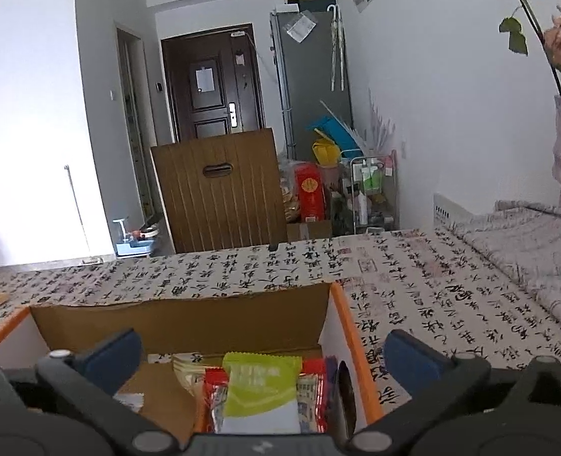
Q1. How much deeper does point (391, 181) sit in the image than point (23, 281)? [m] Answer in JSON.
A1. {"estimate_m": 1.36}

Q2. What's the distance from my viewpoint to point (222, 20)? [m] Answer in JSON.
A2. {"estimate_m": 4.13}

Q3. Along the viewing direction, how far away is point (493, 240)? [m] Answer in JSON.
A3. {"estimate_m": 0.51}

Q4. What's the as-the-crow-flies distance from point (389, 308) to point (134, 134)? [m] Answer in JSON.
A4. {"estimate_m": 3.56}

